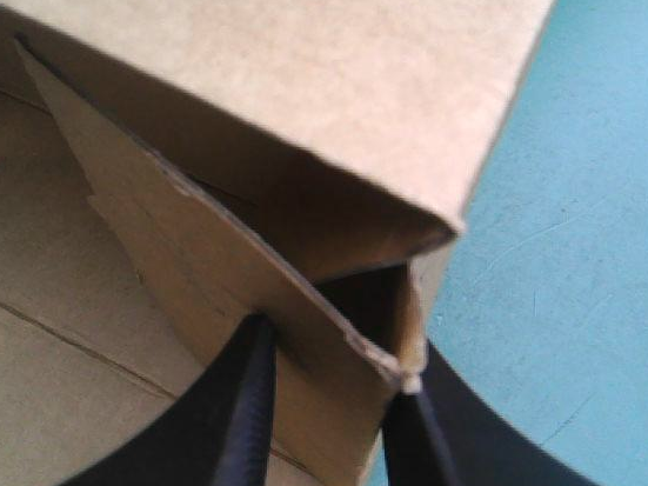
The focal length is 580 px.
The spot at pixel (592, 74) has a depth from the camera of 34.9cm.
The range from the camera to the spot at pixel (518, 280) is 28.7cm.
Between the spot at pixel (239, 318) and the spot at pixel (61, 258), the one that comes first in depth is the spot at pixel (239, 318).
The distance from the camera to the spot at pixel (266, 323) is 11.5cm.
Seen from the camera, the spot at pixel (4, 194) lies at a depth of 29.3cm.
